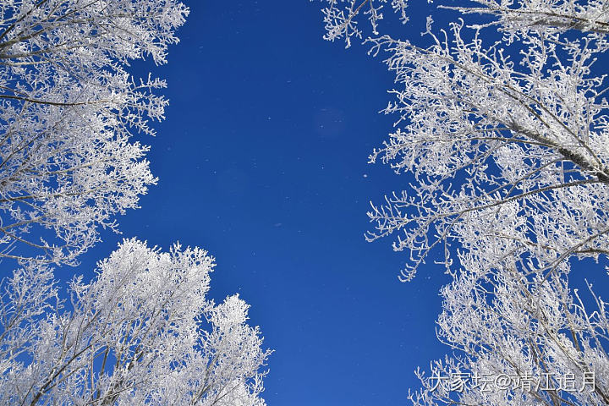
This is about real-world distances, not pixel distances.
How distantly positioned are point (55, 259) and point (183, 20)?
3.51 metres

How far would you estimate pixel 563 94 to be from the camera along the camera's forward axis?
2.79 m

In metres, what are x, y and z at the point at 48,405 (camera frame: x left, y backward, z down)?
(4.41, -5.30, 3.49)

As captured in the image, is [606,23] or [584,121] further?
[584,121]

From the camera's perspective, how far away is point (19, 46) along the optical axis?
4.25m

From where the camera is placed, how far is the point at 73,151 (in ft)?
13.1

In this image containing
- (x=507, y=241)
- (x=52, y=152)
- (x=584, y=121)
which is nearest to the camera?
(x=584, y=121)

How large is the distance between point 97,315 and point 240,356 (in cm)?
352

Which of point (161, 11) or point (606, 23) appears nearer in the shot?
point (606, 23)

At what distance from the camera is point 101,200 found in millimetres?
4188

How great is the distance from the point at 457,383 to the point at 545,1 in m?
6.32

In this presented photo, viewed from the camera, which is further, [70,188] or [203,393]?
[203,393]

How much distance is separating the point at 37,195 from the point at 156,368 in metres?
4.70

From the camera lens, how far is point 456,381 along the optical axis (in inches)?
236

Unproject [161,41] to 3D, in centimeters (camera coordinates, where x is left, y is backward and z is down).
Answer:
(188, -405, -213)

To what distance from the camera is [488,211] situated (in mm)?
5105

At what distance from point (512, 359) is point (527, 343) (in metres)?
0.39

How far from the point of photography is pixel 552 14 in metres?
2.29

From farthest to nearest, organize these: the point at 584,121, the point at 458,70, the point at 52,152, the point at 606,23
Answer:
the point at 52,152
the point at 458,70
the point at 584,121
the point at 606,23

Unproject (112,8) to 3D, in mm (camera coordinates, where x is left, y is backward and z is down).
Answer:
(2229, -3562, -2258)

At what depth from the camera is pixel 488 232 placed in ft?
12.4

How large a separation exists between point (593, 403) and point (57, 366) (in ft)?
28.7

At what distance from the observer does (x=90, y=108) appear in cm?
353
